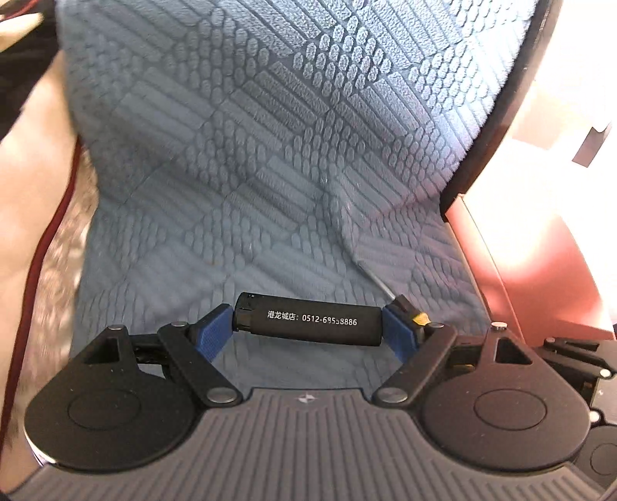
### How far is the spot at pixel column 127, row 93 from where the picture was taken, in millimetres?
about 154 millimetres

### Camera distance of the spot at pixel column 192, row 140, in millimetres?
about 204 millimetres

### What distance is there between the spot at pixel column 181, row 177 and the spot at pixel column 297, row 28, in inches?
about 6.0 inches

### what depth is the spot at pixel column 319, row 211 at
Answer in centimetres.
about 26.0 centimetres

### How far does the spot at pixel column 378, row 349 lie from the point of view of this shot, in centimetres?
about 20.0 centimetres

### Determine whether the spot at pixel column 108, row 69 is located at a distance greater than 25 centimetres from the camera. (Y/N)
N

